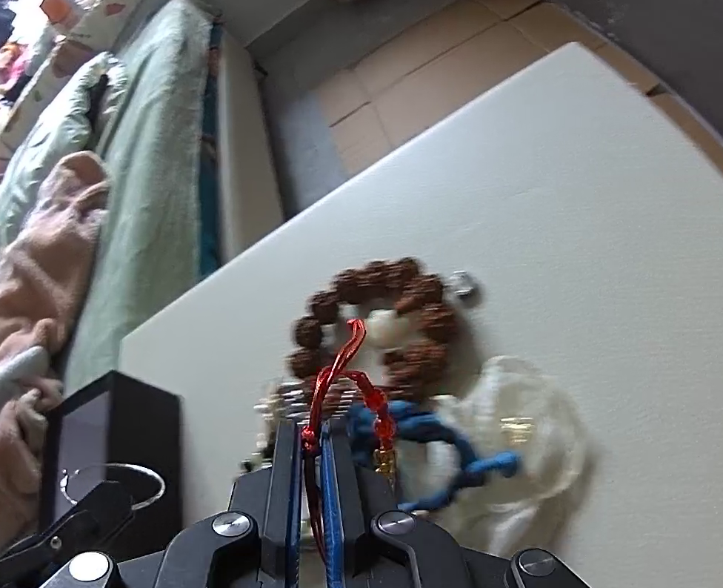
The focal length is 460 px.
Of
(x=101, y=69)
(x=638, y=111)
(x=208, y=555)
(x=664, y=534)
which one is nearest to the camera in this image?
(x=208, y=555)

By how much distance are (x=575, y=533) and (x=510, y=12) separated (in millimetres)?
1188

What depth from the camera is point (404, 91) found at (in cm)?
104.1

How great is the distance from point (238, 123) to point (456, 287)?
34.93 inches

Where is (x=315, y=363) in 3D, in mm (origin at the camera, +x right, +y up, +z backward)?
(-24, -36, -235)

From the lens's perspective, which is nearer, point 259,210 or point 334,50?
point 259,210

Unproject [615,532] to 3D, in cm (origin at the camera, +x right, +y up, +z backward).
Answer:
(9.8, -8.5, -13.4)

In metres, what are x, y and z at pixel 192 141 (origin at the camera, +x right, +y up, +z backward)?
(-0.287, 0.270, -0.724)

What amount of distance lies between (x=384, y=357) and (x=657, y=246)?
14.0cm

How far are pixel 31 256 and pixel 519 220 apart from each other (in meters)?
0.561

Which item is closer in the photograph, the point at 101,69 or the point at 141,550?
the point at 141,550

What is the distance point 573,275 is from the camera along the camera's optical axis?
189mm

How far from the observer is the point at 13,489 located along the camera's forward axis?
32.1 centimetres

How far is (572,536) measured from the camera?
14.3 cm

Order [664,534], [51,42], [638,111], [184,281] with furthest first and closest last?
[51,42] → [184,281] → [638,111] → [664,534]

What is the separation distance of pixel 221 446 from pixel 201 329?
95mm

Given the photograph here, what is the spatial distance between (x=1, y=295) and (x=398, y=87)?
97.3 centimetres

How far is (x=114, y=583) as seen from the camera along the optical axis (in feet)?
0.181

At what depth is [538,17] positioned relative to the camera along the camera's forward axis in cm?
89.9

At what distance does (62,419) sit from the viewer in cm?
28.8

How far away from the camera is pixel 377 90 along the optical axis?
3.619 feet

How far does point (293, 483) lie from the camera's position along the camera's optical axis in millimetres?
90

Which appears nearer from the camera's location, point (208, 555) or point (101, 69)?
point (208, 555)
